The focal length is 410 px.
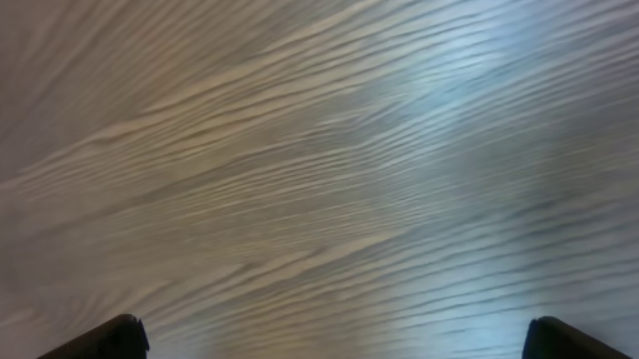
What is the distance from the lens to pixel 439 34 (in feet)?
0.862

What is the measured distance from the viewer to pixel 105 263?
0.456m

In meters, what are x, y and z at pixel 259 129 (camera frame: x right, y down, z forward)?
(-0.048, -0.041, 0.335)

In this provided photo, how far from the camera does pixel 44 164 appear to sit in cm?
46.1

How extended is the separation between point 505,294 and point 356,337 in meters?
0.128

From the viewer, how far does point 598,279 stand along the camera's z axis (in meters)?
0.254

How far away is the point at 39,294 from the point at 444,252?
0.515 metres

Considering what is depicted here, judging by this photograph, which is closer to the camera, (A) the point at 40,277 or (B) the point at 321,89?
(B) the point at 321,89

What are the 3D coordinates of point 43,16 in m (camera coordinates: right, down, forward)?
(-0.271, -0.160, 0.409)

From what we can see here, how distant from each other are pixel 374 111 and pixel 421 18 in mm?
69

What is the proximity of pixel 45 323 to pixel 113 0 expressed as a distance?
42.3 centimetres

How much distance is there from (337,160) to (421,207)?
0.072 metres

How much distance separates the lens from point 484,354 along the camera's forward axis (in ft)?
0.974

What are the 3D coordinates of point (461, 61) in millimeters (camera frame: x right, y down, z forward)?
(92, -76, 261)

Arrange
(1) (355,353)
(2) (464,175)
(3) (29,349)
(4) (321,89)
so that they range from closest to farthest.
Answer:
1. (2) (464,175)
2. (4) (321,89)
3. (1) (355,353)
4. (3) (29,349)

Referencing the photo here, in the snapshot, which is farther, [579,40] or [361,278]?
[361,278]

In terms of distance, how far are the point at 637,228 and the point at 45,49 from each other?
527 mm

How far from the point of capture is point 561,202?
253 mm

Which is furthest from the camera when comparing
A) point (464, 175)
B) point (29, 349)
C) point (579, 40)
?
point (29, 349)

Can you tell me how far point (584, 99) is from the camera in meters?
0.236

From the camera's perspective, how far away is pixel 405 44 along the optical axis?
0.273 m

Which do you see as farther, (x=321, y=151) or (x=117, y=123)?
(x=117, y=123)

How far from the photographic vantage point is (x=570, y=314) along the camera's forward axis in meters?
0.265
